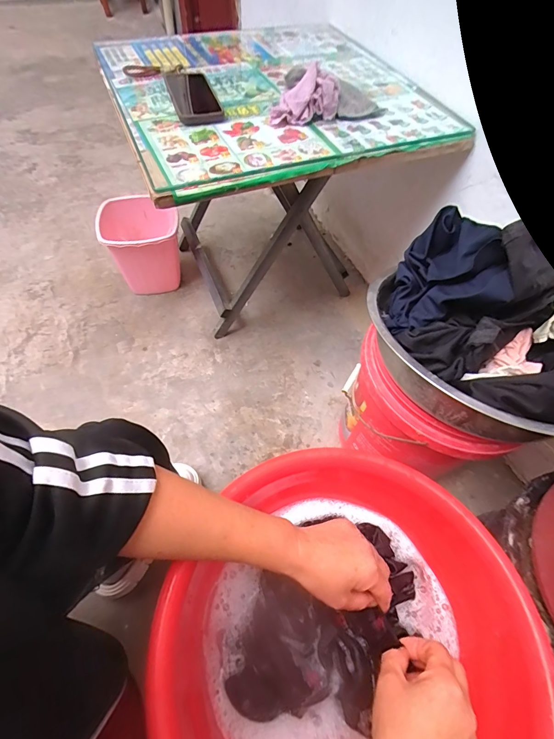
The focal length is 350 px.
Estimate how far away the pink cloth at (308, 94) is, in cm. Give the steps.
Edge pixels: (271, 110), (337, 110)
True span ≈ 11.5 cm
Span in pixels = 337 − 271 = 66 px
Distance = focal length × true span ÷ span in pixels = 350 × 11.5 ÷ 66 = 61.0 cm
